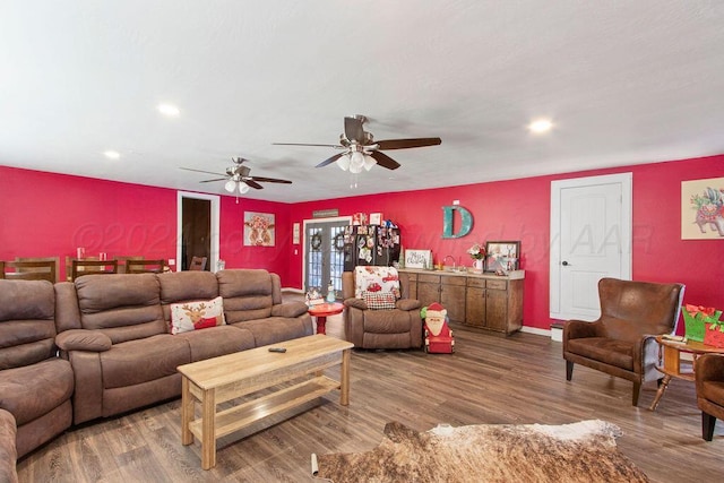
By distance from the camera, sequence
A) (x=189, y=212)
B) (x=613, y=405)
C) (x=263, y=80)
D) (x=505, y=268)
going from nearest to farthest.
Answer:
(x=263, y=80) → (x=613, y=405) → (x=505, y=268) → (x=189, y=212)

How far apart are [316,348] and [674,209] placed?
14.9ft

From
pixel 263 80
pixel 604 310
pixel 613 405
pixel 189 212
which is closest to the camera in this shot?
pixel 263 80

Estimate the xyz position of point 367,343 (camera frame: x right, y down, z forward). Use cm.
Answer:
(6, 124, 400)

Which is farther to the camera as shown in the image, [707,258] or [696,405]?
[707,258]

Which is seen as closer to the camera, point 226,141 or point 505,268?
point 226,141

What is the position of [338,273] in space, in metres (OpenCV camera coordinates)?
(-0.54, 0.74, 7.64)

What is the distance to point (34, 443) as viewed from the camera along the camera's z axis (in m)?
1.94

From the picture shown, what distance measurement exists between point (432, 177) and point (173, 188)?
17.2 feet

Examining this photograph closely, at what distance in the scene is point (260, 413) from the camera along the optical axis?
228 cm

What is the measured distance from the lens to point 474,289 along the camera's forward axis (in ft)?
16.8

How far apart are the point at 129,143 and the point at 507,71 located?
3944 millimetres

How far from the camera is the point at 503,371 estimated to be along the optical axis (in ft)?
11.4

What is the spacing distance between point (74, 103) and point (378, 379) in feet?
11.8

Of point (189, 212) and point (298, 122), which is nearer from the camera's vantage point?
point (298, 122)

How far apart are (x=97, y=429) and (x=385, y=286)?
122 inches

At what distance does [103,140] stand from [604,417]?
552cm

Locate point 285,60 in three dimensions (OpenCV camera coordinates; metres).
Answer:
(-0.46, -1.10, 1.99)

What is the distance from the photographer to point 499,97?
2426 millimetres

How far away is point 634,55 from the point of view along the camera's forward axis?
187 centimetres

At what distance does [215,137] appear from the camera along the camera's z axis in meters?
3.49

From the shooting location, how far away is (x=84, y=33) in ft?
5.81

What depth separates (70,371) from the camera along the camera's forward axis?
2221 millimetres
